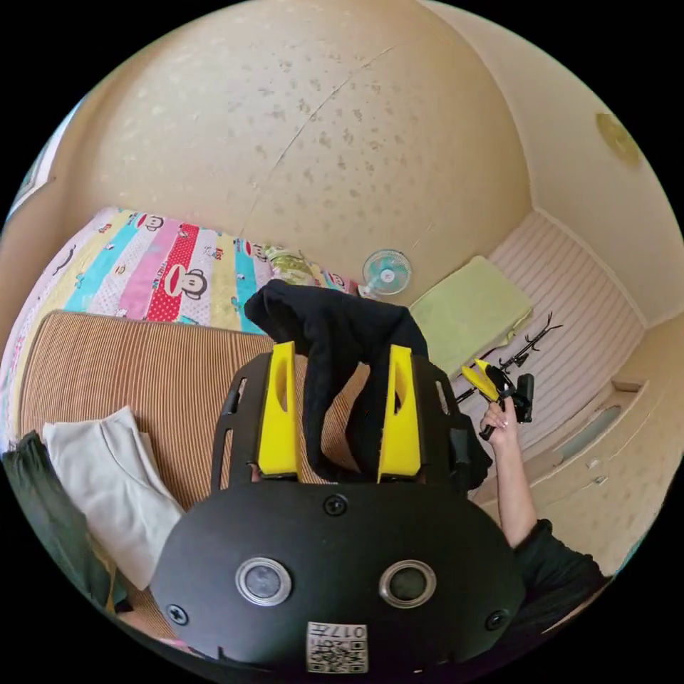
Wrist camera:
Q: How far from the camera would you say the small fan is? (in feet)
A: 4.1 ft
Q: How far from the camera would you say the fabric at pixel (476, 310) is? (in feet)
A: 5.6 ft
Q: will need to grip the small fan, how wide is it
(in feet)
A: 1.0 ft
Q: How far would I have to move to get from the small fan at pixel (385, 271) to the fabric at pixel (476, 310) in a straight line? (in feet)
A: 3.7 ft
